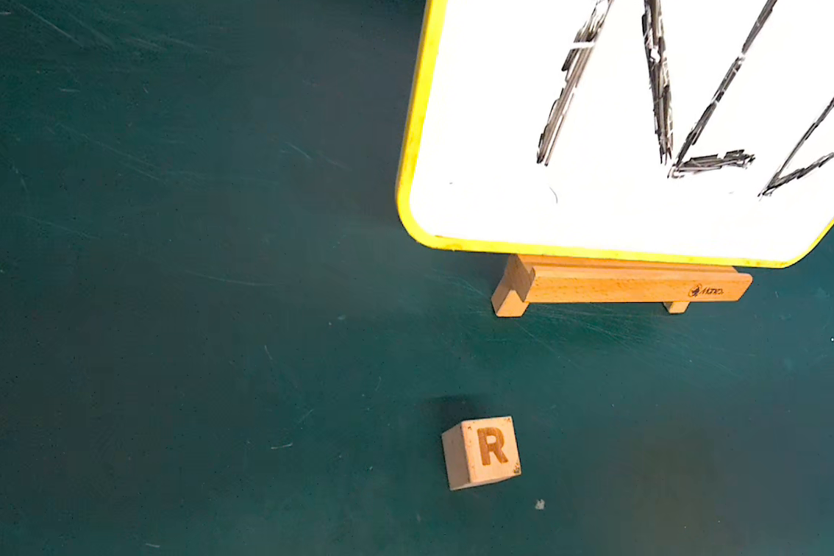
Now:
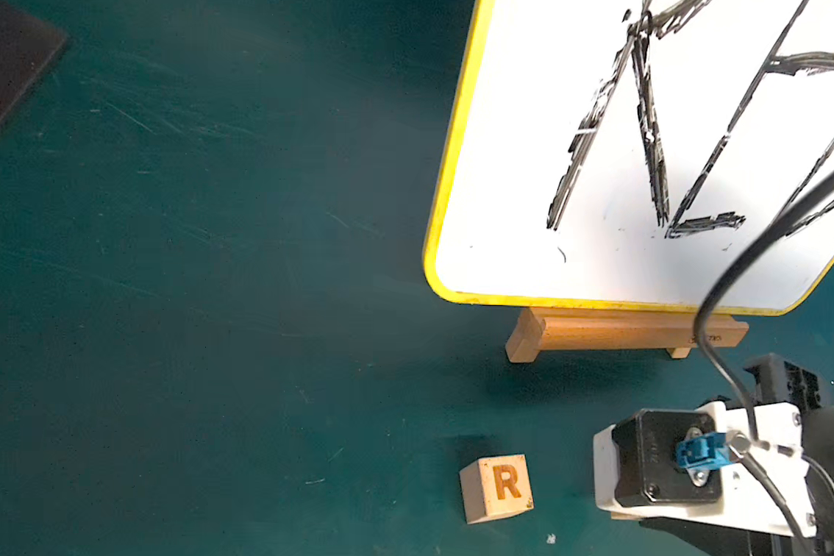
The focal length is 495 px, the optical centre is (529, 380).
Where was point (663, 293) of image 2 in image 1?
[662, 241]
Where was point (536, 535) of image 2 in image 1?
[524, 501]
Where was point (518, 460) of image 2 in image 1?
[505, 422]
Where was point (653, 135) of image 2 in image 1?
[659, 53]
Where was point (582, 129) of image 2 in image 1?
[578, 42]
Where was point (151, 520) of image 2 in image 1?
[93, 491]
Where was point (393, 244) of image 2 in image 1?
[364, 183]
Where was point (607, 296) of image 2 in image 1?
[601, 244]
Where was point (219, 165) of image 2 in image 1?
[157, 86]
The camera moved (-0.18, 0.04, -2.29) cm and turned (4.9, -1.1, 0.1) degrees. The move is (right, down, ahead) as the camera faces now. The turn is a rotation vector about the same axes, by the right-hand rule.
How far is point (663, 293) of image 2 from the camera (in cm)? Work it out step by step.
Same point in image 1: (662, 241)
Lens distortion: small, but non-square pixels can throw off triangulation
Estimated depth ≈ 32.9 cm
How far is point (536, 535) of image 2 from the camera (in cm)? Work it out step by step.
Same point in image 1: (524, 501)
Lens distortion: small, but non-square pixels can throw off triangulation
Estimated depth ≈ 30.1 cm
